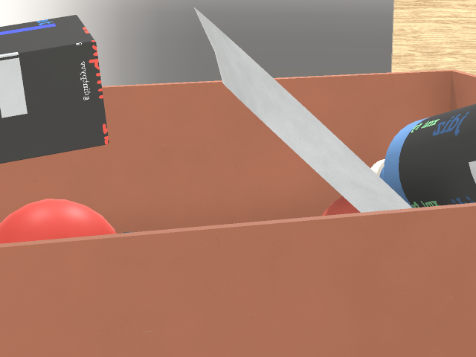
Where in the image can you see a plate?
(300, 127)

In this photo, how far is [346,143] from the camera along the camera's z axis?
3.634 ft

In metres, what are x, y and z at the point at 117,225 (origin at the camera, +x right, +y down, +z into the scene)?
(-0.085, 0.033, 1.050)

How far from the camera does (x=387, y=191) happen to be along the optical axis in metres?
0.780

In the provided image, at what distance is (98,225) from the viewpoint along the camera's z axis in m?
0.783

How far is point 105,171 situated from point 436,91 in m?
0.265

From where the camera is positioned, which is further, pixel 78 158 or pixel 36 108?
pixel 78 158

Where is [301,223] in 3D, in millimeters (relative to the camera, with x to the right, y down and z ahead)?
(28, 20, 658)

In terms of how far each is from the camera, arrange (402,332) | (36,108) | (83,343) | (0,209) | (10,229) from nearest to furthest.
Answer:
1. (83,343)
2. (402,332)
3. (10,229)
4. (36,108)
5. (0,209)

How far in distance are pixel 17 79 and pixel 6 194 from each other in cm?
15.1

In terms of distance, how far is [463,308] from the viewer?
0.700m

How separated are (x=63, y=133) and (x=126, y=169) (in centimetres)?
14.6

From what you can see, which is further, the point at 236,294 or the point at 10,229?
the point at 10,229

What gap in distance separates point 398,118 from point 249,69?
34.6 cm

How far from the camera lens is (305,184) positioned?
1.101m

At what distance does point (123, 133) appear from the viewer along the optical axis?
1.039 meters

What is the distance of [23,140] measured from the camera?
35.32 inches

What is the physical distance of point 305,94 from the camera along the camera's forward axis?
1086 millimetres
